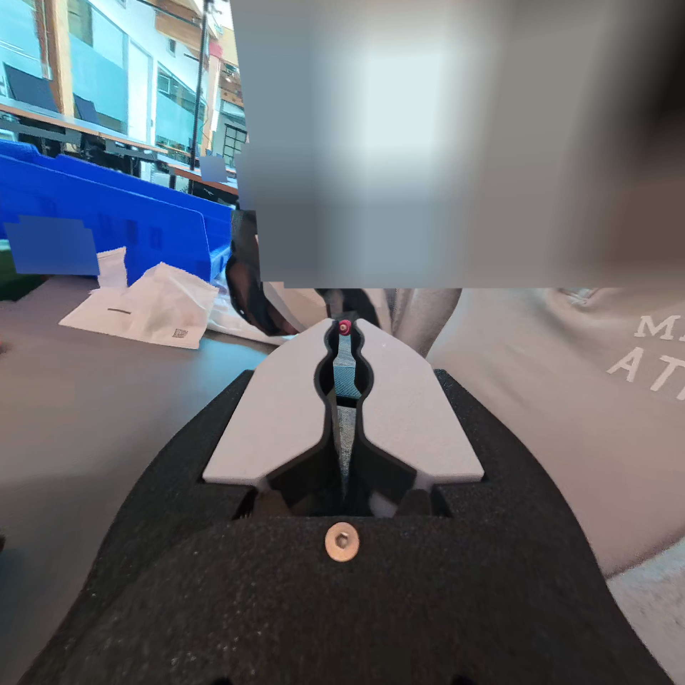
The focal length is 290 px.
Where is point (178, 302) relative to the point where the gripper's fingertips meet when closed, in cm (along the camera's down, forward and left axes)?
(-3.1, 14.1, 16.3)

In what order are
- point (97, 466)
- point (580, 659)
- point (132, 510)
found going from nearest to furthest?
point (580, 659)
point (132, 510)
point (97, 466)

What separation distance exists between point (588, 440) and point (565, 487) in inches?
1.07

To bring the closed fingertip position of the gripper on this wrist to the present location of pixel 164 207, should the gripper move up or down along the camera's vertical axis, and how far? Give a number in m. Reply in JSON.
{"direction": "up", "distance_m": 0.130}

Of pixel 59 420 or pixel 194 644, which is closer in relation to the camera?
pixel 194 644

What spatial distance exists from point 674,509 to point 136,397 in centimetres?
29.8

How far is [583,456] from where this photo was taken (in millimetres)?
148

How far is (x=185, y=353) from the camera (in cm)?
26.6

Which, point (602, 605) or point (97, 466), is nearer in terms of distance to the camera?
point (602, 605)

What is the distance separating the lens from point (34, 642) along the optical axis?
98 mm

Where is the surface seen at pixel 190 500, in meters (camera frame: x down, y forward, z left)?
(0.033, 0.060, 0.032)

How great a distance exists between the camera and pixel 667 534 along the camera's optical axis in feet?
0.385

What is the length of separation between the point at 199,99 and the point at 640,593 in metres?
2.341

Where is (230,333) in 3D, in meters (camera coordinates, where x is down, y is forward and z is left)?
(-0.010, 0.313, 0.122)

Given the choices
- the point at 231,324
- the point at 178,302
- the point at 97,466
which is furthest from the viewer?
the point at 231,324

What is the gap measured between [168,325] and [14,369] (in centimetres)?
10.5

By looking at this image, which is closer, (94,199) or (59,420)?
(59,420)

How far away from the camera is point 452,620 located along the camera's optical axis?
4.1 centimetres

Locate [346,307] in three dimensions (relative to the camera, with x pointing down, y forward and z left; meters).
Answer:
(-0.023, 0.187, -0.002)

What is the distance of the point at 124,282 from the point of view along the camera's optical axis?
10.95 inches

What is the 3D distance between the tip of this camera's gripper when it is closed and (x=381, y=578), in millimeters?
109

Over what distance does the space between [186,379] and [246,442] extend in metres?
0.194

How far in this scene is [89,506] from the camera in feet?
0.450

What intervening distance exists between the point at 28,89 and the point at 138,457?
419.0 cm

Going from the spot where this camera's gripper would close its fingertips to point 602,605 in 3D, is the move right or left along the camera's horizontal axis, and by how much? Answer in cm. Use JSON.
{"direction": "right", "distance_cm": 4.0}

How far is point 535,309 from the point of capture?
207 millimetres

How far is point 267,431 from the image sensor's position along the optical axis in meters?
0.075
